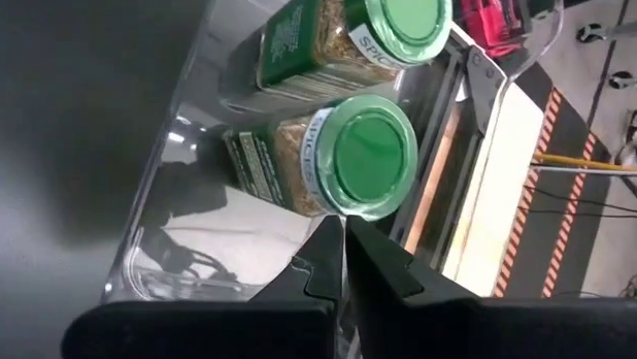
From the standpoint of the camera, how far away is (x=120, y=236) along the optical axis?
180 millimetres

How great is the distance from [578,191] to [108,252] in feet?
8.961

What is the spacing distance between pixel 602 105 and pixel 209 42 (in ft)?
9.336

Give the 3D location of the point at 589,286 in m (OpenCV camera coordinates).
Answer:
(1.926, 0.760, 2.370)

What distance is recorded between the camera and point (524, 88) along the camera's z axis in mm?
1760

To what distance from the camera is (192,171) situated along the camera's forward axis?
0.195m

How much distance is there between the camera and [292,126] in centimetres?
13.2

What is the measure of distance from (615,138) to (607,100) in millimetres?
313

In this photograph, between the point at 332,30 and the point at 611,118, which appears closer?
the point at 332,30

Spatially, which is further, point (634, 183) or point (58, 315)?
point (634, 183)

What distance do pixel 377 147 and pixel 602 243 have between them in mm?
3120

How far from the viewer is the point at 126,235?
0.597 ft

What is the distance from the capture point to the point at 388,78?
0.498 ft

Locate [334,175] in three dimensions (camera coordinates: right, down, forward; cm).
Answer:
(0.6, -0.1, 12.1)

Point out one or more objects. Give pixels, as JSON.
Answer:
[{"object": "clear bin", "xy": [186, 145]}]

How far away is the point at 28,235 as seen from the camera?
0.528 feet

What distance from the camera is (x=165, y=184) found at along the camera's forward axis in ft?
0.619

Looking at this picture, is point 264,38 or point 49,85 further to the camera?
point 264,38
